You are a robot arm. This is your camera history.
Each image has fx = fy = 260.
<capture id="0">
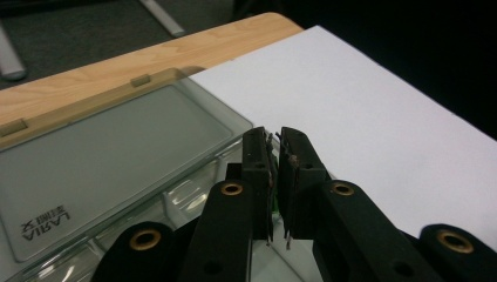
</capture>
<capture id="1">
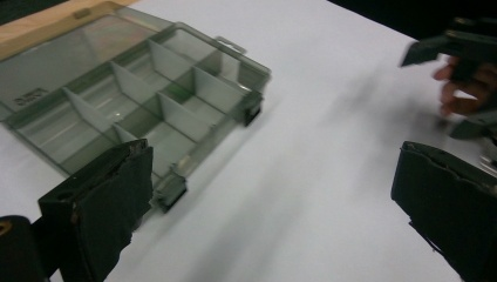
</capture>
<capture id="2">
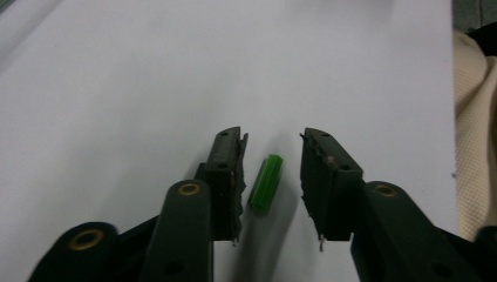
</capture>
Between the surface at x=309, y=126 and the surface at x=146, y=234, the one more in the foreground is the surface at x=146, y=234.
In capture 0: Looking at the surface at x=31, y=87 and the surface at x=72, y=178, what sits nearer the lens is the surface at x=72, y=178.
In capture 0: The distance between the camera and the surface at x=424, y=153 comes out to 30 centimeters.
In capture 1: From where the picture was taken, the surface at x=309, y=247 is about 21 centimeters away.
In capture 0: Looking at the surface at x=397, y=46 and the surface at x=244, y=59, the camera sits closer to the surface at x=244, y=59.
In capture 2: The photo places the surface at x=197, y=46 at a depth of 14 centimeters.
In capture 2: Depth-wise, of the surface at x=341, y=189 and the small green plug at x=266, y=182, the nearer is the surface at x=341, y=189.
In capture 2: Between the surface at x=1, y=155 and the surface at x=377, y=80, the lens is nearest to the surface at x=1, y=155.
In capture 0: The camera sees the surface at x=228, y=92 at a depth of 30 centimeters.
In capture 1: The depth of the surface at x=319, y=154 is 27 centimeters.
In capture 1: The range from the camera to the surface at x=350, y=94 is 33 centimeters.
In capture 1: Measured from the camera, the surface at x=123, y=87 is 26 centimeters away.
